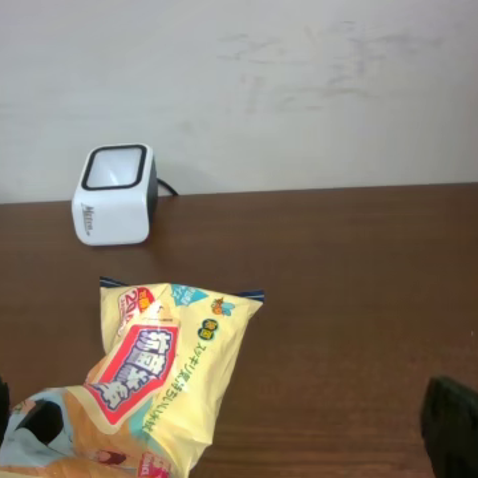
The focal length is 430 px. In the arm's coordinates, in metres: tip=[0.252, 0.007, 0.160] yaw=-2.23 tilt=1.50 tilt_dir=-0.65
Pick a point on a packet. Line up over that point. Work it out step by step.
Packet: pixel (124, 425)
Spot straight below the gripper: below the picture
Gap right in the picture ≈ -0.065 m
Gap up in the picture ≈ 0.102 m
Picture right, in the arm's axes = (cos(yaw), sin(yaw)) = (cos(-2.23), sin(-2.23)) = (-0.612, -0.790)
Picture up, in the arm's axes = (-sin(yaw), cos(yaw)) = (0.790, -0.612)
Move = gap right * picture right + gap up * picture up = -0.065 * (-0.612, -0.790) + 0.102 * (0.790, -0.612) = (0.120, -0.011) m
Target = tip + move = (0.252, 0.007) + (0.120, -0.011) = (0.372, -0.004) m
Length of the move = sqrt(0.120^2 + (-0.011)^2) = 0.121 m
Lined up before moving (within 0.02 m)? 0.121 >= 0.02, so no
